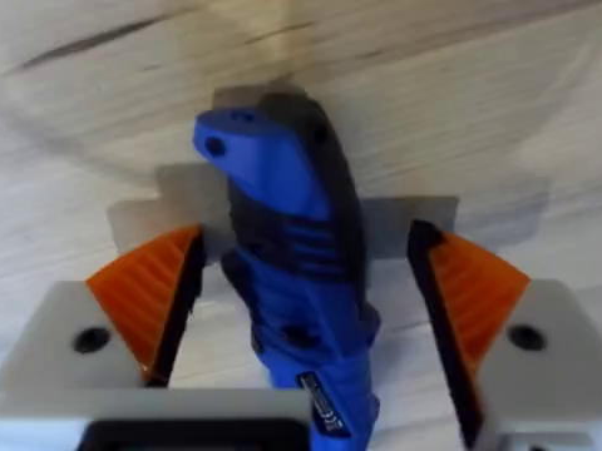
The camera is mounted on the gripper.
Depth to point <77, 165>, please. 17.2cm
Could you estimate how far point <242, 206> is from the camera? 18.2cm
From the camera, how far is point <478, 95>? 17.2cm
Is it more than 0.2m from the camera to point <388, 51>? nope
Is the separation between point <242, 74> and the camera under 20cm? yep
